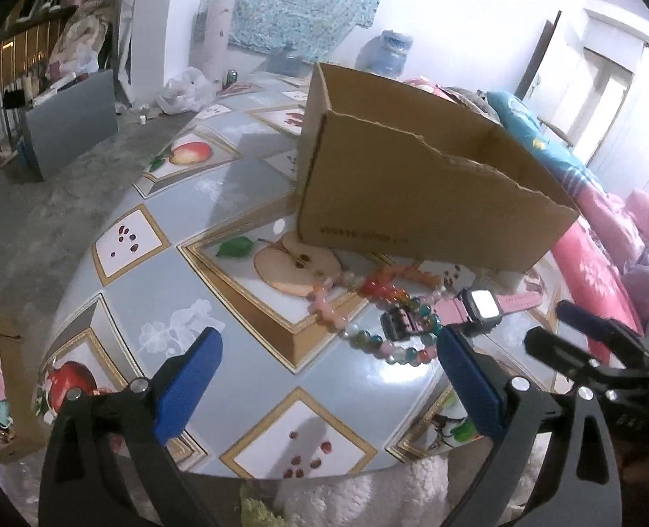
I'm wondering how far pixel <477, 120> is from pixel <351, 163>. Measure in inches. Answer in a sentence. Pixel <477, 120> lies at a distance from pixel <351, 163> of about 12.5 in.
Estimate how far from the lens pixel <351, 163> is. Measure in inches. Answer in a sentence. The camera depth at pixel <351, 163> is 6.4 in.
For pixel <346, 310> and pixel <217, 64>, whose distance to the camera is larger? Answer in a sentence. Out of pixel <346, 310> and pixel <217, 64>, the one further from the camera is pixel <217, 64>.
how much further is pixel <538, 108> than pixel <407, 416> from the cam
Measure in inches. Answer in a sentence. How much farther pixel <538, 108> is than pixel <407, 416> from the camera: 61.5 in.
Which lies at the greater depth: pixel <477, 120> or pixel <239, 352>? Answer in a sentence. Out of pixel <477, 120> and pixel <239, 352>, the one further from the camera is pixel <477, 120>.
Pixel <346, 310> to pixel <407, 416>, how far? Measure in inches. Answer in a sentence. A straight line from pixel <346, 310> to pixel <407, 416> would be 3.5 in long.
